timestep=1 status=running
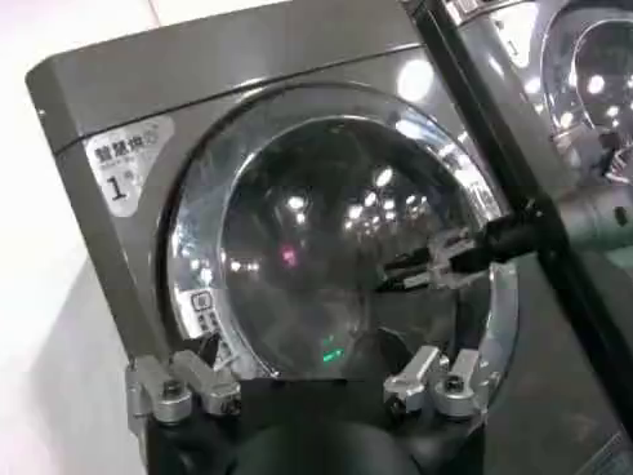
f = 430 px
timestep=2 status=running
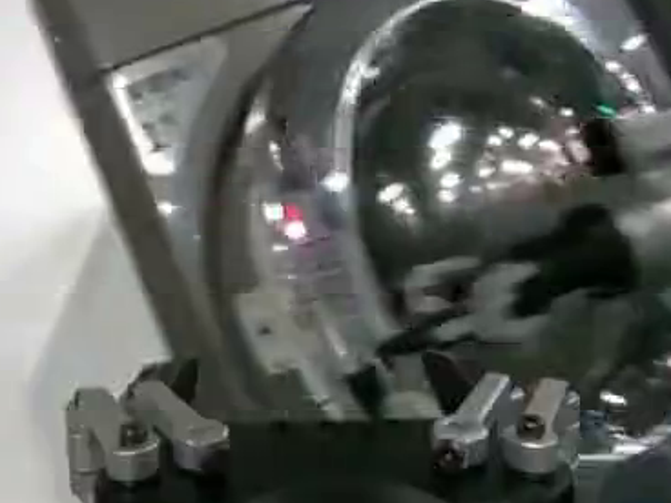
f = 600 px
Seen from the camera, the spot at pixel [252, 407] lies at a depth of 22.6 inches.
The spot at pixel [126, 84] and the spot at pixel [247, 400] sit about 13.3 inches from each other.
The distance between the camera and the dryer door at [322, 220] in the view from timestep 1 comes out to 26.1 inches.
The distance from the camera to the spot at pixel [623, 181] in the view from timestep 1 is 15.9 inches.
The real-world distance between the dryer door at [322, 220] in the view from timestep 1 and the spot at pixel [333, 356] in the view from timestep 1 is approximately 8.1 inches.
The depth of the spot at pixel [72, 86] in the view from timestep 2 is 24.0 inches.
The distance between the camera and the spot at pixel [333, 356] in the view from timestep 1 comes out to 24.6 inches.
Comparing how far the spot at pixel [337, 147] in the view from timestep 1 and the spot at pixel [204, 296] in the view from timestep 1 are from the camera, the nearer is the spot at pixel [204, 296] in the view from timestep 1.
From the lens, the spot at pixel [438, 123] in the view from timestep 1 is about 28.8 inches away.
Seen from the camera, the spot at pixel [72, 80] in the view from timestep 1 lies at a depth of 22.2 inches.
